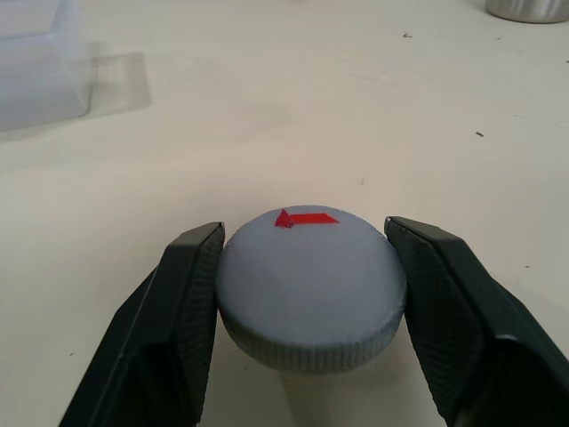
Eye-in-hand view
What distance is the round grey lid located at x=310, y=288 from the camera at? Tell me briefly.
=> The distance from the camera to the round grey lid located at x=310, y=288 is 7.8 centimeters.
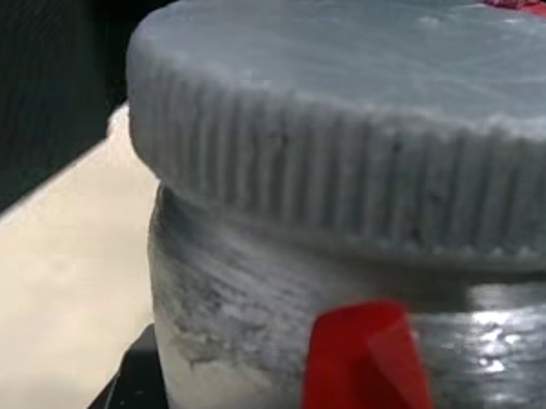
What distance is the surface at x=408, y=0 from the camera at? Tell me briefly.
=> The distance from the camera to the surface at x=408, y=0 is 7.6 centimeters.
